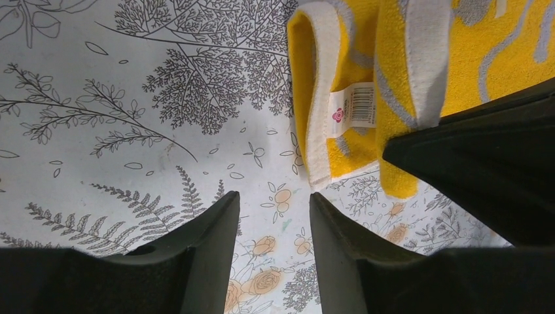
Q1. How far do the fingertips need to slide left or right to match up with the sewn label @ column 351, row 101?
(A) left by 4.7 centimeters
(B) right by 4.7 centimeters
A1. B

Q2. How far away from the viewer does the sewn label @ column 351, row 101 sit?
(A) 17.3 centimeters
(B) 5.2 centimeters
(C) 2.9 centimeters
(D) 9.5 centimeters
A2. A

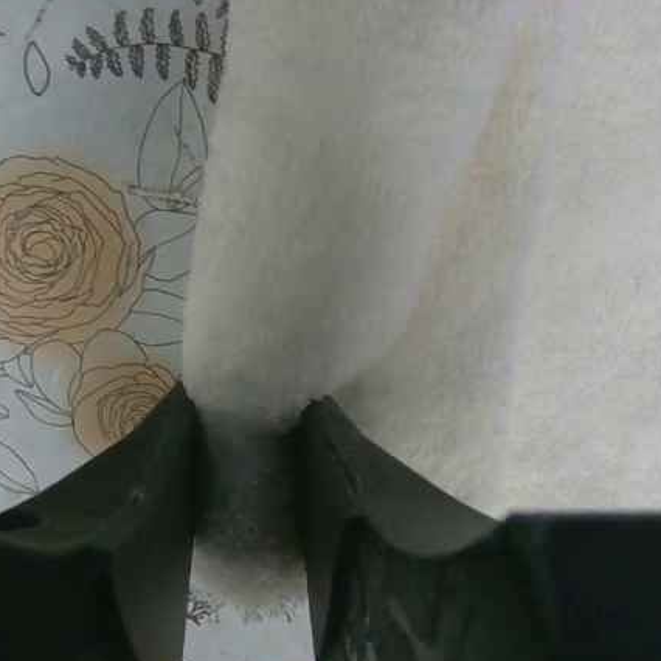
Q3. How far do the fingertips need to slide left or right to match up with the white towel @ column 640, row 360?
(A) left by 9.4 centimeters
(B) right by 9.4 centimeters
A3. B

Q4. How far away from the viewer does the white towel @ column 640, row 360 sit?
(A) 7.9 centimeters
(B) 16.0 centimeters
A4. B

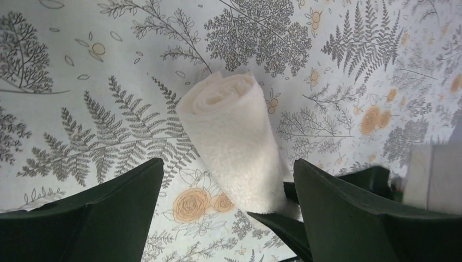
Q5. How far do the fingertips need to slide left or right to match up with the white towel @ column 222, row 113?
A5. Left by 0.4 centimeters

Q6. How far away from the viewer does the white towel sit?
(A) 8.0 centimeters
(B) 16.2 centimeters
A6. B

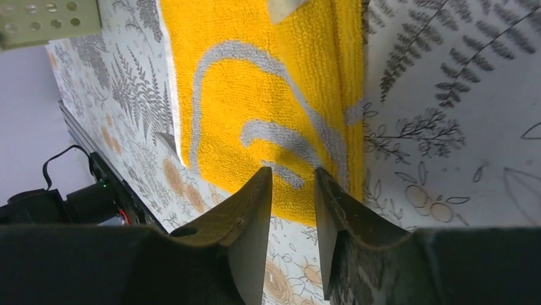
Q7. How far do the fingertips need to slide left or right to match up with the pale-green perforated plastic basket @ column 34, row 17?
(A) left by 22.2 centimeters
(B) right by 22.2 centimeters
A7. A

Q8. How far away from the viewer does the yellow towel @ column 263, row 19 sit?
(A) 25.7 centimeters
(B) 13.1 centimeters
A8. B

